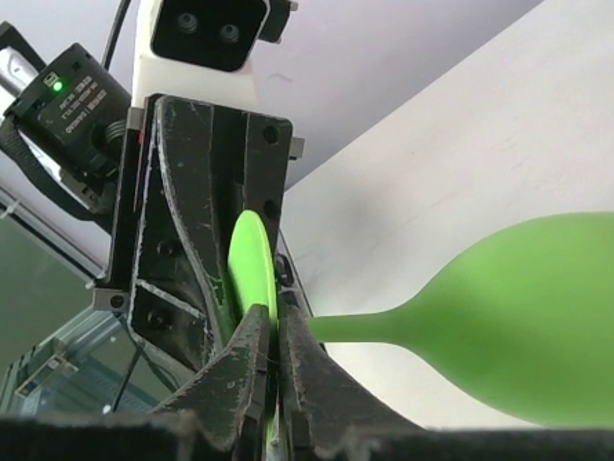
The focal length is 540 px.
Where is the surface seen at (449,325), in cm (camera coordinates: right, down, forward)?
(4.4, 2.9, 16.8)

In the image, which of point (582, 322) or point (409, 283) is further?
point (409, 283)

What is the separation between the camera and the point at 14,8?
64.9 cm

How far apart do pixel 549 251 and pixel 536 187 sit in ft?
1.276

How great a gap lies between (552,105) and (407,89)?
0.273 m

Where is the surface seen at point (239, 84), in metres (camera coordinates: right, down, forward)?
(-0.031, -0.066, 0.247)

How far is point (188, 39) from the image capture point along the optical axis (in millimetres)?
228

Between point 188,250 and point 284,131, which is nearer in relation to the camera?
point 188,250

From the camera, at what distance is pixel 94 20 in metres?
0.678

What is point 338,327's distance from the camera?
16.4 centimetres

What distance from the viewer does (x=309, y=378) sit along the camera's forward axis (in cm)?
9.2

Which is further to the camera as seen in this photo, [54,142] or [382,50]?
[382,50]

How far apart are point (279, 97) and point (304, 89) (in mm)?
38

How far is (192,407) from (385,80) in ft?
2.576

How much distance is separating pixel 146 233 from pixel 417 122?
1.830ft

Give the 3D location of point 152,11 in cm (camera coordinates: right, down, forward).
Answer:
(-6.4, -9.0, 22.2)

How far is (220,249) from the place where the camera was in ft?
0.647

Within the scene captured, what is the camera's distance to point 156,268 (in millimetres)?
221

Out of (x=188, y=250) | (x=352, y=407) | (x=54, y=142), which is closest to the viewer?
(x=352, y=407)

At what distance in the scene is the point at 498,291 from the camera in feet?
0.541

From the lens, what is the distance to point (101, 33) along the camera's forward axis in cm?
68.7

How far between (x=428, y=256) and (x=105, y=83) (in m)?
0.361

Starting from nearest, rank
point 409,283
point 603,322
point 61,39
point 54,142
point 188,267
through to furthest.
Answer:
point 603,322 < point 188,267 < point 54,142 < point 409,283 < point 61,39
